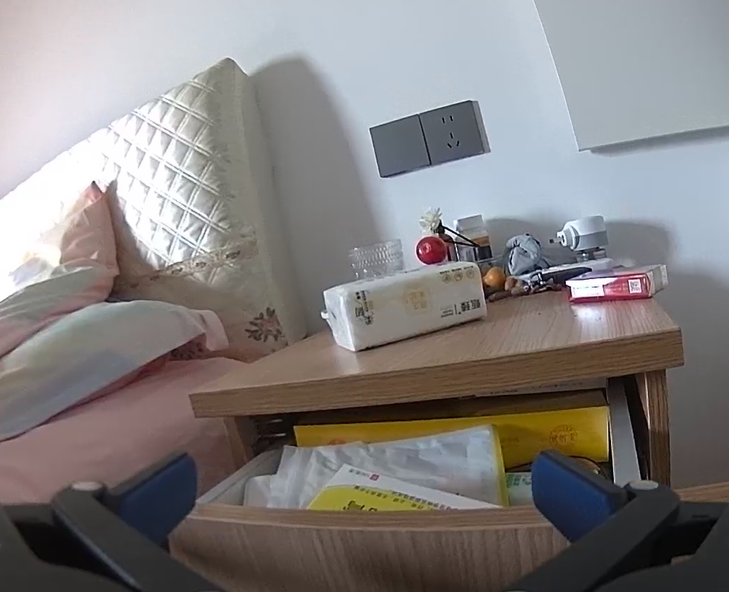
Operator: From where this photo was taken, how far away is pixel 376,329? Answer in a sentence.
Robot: Pixel 376,329 appears at a camera distance of 47 centimeters.
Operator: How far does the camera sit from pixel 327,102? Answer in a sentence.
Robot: Seen from the camera, pixel 327,102 lies at a depth of 86 centimeters.
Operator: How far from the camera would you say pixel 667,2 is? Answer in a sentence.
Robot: In this image, the depth of pixel 667,2 is roughly 59 centimeters.
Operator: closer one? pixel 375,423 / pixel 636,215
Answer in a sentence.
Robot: Between pixel 375,423 and pixel 636,215, the one more in the foreground is pixel 375,423.
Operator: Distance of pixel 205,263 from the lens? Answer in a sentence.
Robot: The estimated depth of pixel 205,263 from the camera is 82 centimeters.
